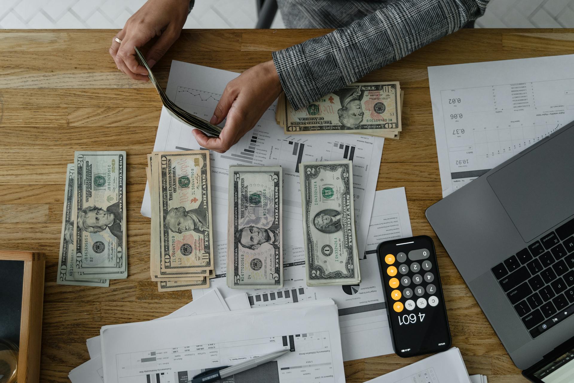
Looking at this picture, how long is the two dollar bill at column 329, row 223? 153 mm
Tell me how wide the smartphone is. 70 mm
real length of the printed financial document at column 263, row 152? 295 mm
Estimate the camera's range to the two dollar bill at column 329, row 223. 597 mm
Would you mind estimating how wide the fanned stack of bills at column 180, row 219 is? 73 mm
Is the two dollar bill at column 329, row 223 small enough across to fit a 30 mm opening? no
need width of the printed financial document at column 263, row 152 205 mm
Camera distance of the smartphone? 590 mm
